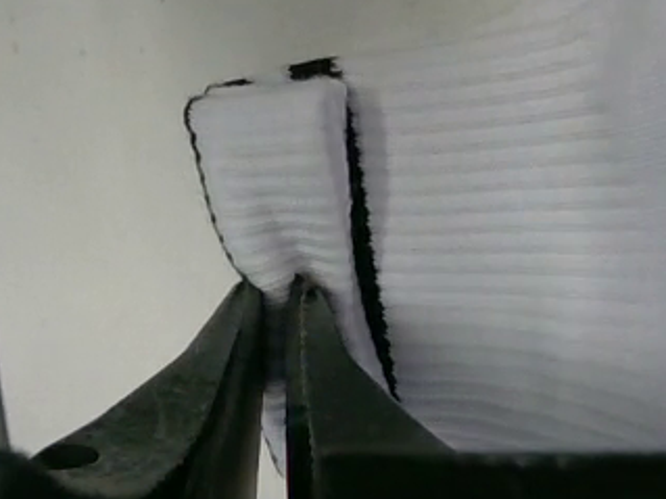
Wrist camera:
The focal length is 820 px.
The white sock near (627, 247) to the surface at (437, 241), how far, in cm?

3.1 cm

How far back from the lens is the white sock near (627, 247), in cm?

12.5 cm

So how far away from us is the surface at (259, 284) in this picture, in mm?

144 mm

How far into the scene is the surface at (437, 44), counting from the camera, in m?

0.135 m

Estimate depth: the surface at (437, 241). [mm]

141 mm

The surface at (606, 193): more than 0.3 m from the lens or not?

nope

